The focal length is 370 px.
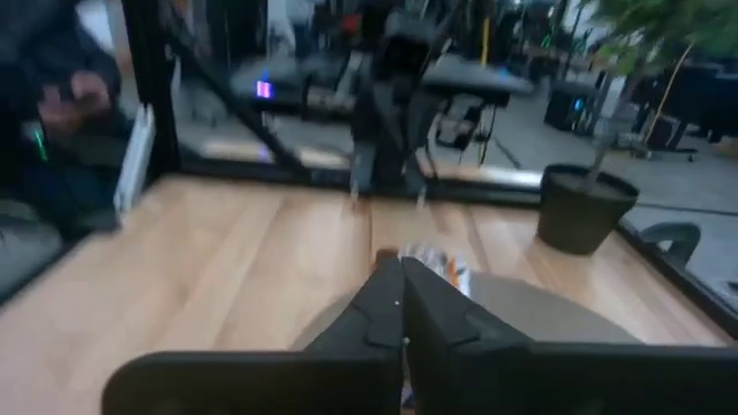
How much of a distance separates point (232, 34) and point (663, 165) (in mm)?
4826

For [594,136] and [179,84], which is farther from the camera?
[594,136]

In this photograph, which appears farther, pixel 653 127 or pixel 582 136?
pixel 582 136

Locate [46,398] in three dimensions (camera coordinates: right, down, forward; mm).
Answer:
(-231, 136, 268)

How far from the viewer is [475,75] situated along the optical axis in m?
0.987

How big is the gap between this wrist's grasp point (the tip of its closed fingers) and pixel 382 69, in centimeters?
30.3

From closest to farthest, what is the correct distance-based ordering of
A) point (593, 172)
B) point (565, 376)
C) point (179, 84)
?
point (565, 376) < point (593, 172) < point (179, 84)

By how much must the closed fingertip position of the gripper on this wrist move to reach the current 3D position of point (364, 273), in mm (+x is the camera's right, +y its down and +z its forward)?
(-12, 55, 323)

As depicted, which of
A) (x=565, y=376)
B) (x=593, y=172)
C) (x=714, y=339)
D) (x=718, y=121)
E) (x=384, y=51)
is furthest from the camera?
(x=718, y=121)

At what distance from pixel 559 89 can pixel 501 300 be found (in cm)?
480.3

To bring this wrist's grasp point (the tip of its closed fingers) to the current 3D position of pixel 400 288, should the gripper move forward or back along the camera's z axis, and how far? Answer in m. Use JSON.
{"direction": "back", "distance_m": 0.026}

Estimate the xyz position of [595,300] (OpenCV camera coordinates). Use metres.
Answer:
(0.266, 0.105, 0.430)

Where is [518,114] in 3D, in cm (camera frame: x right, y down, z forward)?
(207.0, -129.9, 506.8)

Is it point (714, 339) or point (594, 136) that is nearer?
point (714, 339)

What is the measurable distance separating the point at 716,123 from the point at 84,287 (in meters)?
5.070

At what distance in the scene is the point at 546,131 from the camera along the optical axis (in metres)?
4.409

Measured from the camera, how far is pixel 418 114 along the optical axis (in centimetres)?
34.8

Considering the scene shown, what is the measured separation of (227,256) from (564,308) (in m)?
0.384

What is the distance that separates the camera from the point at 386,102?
35.0 cm

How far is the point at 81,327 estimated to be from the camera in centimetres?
32.4

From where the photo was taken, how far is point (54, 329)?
320 mm

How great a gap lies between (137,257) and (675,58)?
0.625 meters

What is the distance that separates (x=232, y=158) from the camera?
64.5cm

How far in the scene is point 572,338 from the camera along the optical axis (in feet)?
1.219

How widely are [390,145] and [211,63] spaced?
357 millimetres

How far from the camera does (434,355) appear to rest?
0.071 m

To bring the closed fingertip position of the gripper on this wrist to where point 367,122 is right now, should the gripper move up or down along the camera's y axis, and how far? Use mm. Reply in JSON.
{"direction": "up", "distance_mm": 103}
